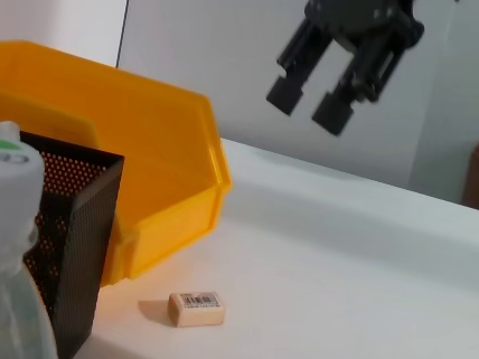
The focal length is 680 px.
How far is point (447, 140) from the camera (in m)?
2.737
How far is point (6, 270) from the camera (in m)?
0.149
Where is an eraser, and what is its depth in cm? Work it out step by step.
Position in the image: (193, 309)
Opposite edges: (168, 310), (223, 308)
Apparent size = sqrt((223 - 168)**2 + (310 - 308)**2) = 55 px
True size ~ 3.4 cm
Depth = focal length * true size / apparent size = 680 * 3.4 / 55 = 42.0 cm
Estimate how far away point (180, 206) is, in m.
0.450
